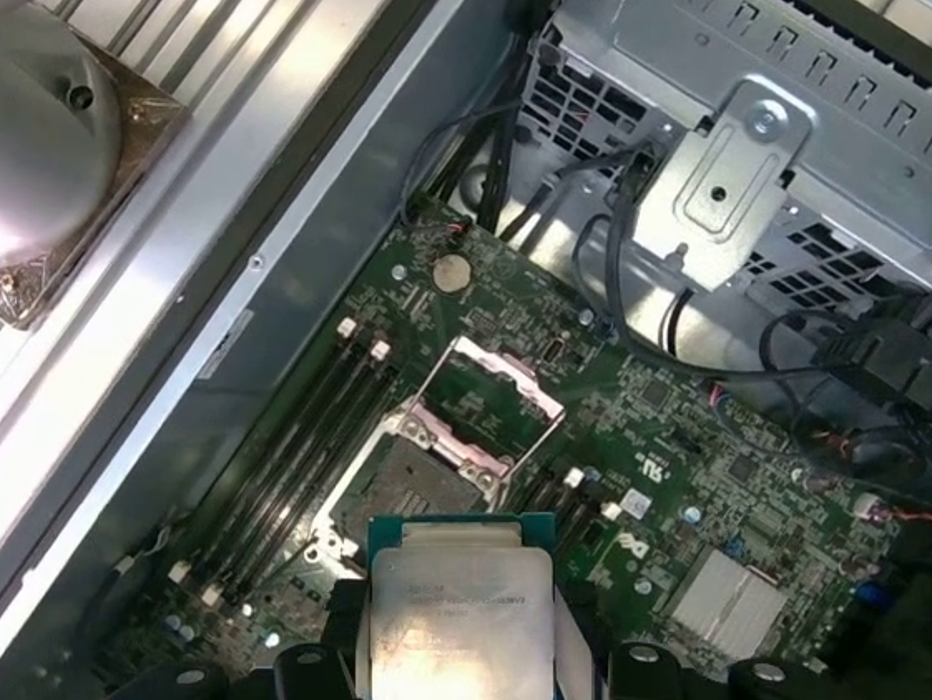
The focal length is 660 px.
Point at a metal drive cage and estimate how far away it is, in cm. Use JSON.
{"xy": [746, 163], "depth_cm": 26.7}
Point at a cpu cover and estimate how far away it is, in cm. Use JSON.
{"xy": [495, 399], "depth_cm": 34.3}
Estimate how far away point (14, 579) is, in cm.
19.4
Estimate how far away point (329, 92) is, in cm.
20.2
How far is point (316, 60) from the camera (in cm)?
38.1
